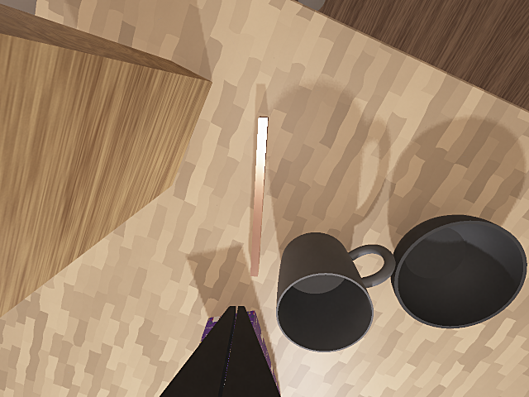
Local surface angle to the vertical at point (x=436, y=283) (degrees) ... 50
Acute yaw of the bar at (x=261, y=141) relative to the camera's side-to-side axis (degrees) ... 86
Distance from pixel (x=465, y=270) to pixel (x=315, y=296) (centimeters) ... 17
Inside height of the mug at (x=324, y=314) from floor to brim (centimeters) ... 8
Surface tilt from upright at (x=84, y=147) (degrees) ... 0
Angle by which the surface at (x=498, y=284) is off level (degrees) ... 76
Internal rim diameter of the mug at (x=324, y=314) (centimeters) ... 8
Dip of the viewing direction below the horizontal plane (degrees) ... 71
